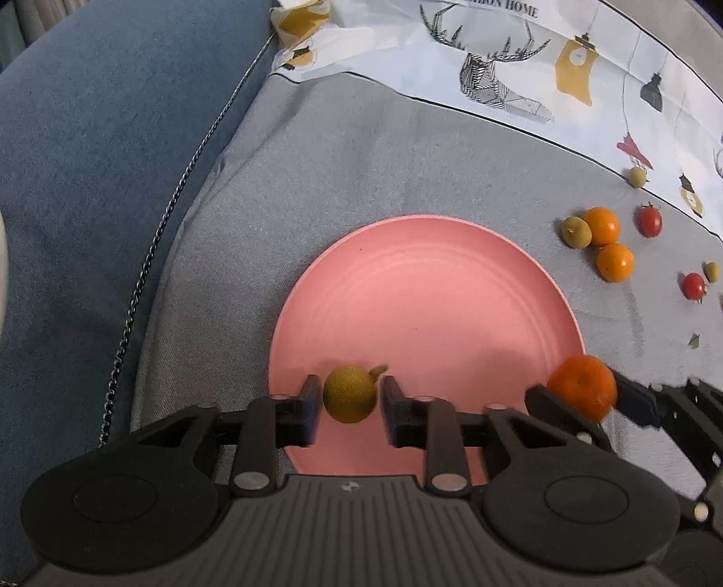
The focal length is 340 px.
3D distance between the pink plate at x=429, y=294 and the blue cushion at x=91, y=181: 20.7cm
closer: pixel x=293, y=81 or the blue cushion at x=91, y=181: The blue cushion at x=91, y=181
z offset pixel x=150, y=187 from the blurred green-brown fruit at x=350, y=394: 3.6cm
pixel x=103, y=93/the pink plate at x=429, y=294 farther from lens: The pink plate at x=429, y=294
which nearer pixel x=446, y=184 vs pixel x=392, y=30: Pixel x=446, y=184
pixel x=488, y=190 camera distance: 26.4cm
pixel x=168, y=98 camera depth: 16.3cm
